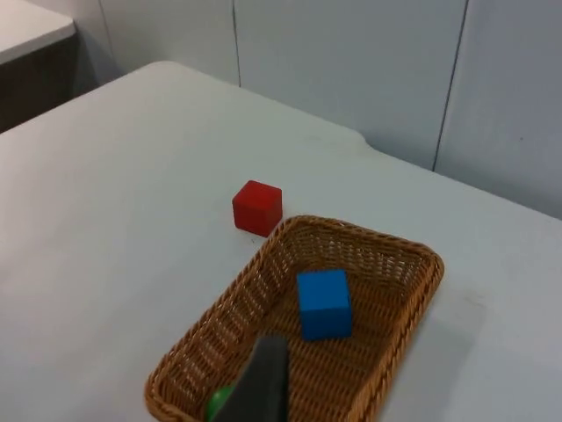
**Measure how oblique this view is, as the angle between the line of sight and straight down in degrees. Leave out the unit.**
50

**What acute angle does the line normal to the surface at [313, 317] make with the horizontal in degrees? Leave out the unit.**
0

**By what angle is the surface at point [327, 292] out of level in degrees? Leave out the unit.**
2

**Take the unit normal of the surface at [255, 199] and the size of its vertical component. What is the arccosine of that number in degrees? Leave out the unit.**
1

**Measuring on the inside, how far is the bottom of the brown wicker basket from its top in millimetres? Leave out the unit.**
52

